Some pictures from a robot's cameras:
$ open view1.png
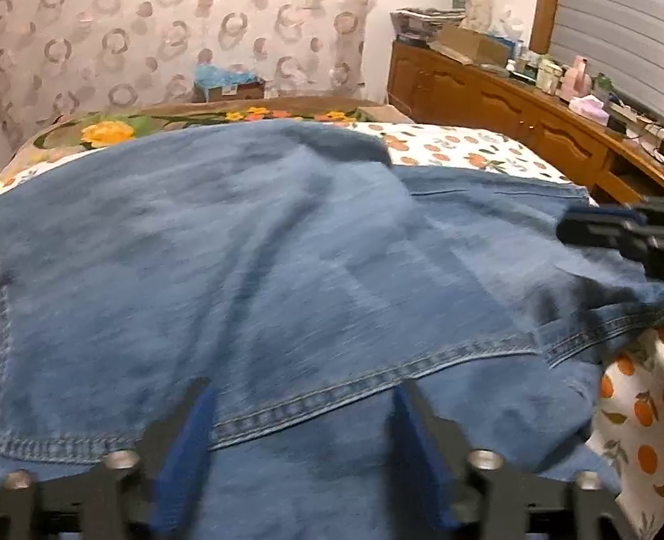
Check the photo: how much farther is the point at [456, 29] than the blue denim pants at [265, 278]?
~1375mm.
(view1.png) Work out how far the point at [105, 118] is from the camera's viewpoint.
~1052mm.
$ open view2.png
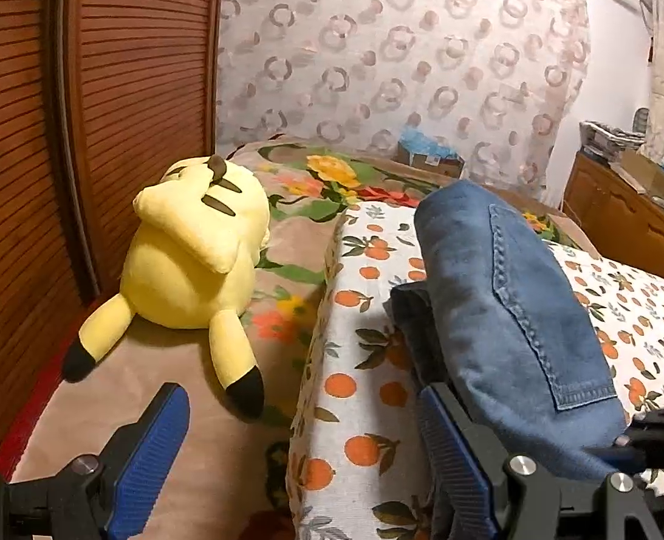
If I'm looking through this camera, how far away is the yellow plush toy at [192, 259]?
~497mm.
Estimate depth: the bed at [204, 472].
~376mm.
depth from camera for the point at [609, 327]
~331mm.
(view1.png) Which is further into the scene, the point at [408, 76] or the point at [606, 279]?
The point at [408, 76].
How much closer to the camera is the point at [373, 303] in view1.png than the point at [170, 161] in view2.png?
738mm.
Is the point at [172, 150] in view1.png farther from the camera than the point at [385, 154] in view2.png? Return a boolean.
False
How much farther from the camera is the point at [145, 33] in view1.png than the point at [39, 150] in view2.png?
983mm.
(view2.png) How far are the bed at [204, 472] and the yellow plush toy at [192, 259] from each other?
~283mm.
